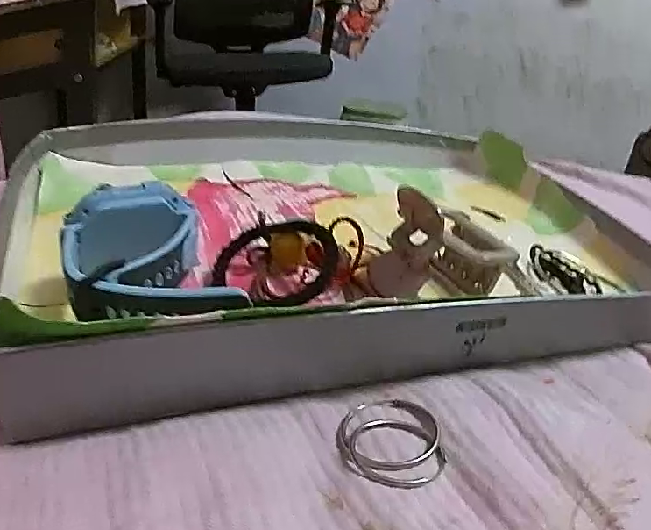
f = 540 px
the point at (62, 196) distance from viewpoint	11.5 in
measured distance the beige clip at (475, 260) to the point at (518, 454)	3.5 in
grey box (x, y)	(319, 364)
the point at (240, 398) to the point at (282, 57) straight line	63.9 in
